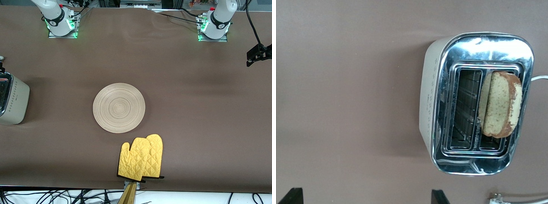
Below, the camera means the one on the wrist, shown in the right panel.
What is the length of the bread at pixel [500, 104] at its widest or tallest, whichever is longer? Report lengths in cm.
About 10.2 centimetres.
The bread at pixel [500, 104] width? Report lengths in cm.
Something like 4.9 centimetres.
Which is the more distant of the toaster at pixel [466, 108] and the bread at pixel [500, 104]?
Farther: the toaster
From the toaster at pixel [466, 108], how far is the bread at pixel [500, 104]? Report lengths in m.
Around 0.083 metres.
